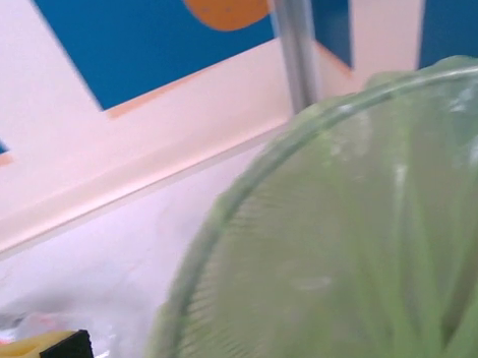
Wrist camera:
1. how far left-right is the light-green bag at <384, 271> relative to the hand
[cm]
6.5 right
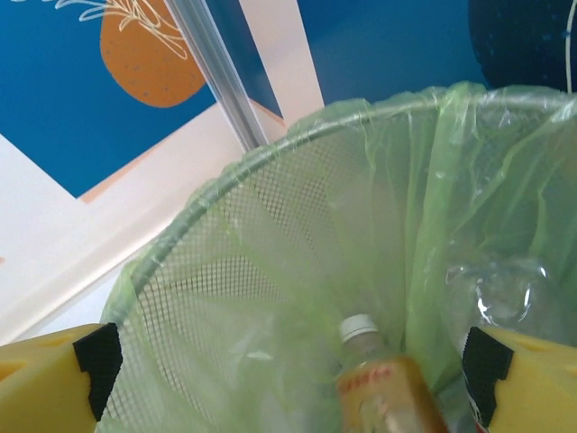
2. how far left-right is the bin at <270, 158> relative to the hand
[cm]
1.1 left
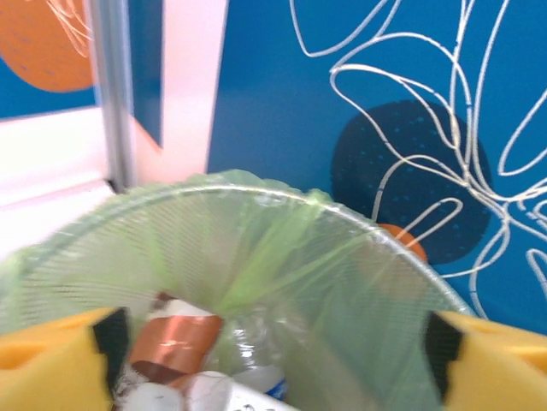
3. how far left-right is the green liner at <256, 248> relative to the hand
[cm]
1.4 left
